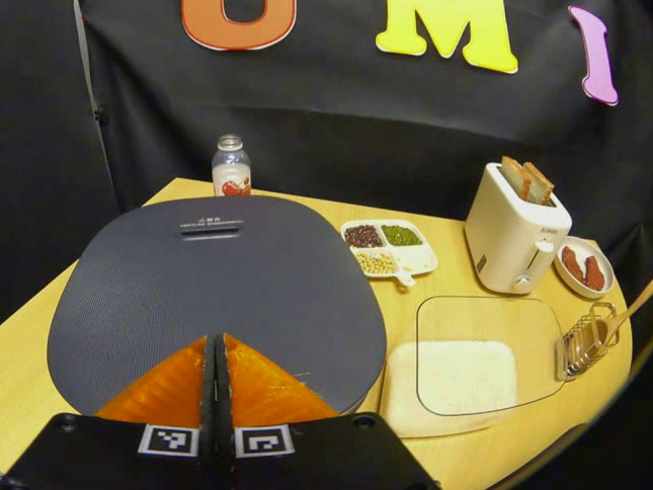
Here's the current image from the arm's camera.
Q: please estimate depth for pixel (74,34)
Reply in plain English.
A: It's 18.2 inches away.
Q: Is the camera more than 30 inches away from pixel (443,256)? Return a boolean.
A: False
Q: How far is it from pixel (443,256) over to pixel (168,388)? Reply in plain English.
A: roughly 17.9 inches
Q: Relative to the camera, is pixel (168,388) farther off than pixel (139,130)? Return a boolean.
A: False
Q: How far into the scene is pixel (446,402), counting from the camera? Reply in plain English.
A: Pixel (446,402) sits about 10.9 inches away.
